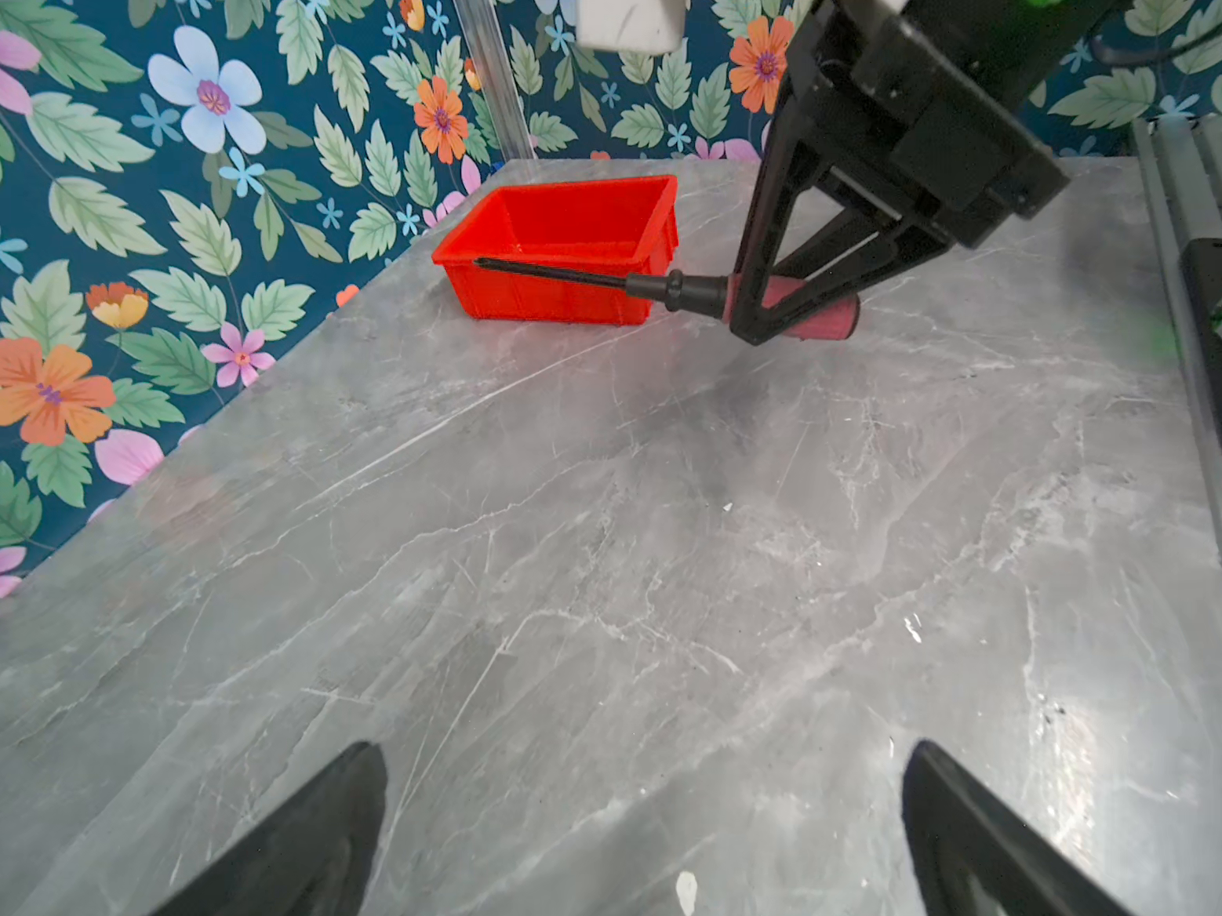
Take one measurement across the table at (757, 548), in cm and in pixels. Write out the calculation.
Real size ≈ 74.2 cm
Opposite edges: (63, 548), (1214, 548)
Size in the image = 1214 - 63 = 1151 px
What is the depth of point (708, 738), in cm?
24.4
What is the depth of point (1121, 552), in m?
0.27
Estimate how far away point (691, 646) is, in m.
0.27
